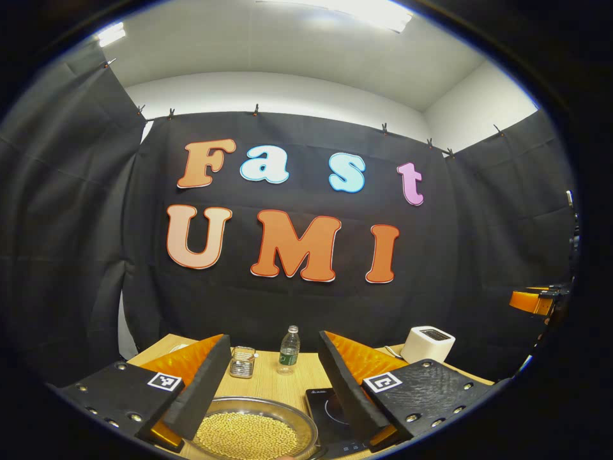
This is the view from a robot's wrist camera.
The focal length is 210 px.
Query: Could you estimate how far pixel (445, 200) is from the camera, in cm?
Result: Estimated at 97.1 cm.
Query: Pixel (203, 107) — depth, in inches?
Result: About 39.2 in.
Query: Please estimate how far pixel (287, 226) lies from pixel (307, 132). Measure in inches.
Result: About 21.5 in apart.
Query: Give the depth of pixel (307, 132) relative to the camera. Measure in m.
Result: About 0.915 m from the camera.
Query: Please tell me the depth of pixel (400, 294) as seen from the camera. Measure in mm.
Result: About 896 mm from the camera.
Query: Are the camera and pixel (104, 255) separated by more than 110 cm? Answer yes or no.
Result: no
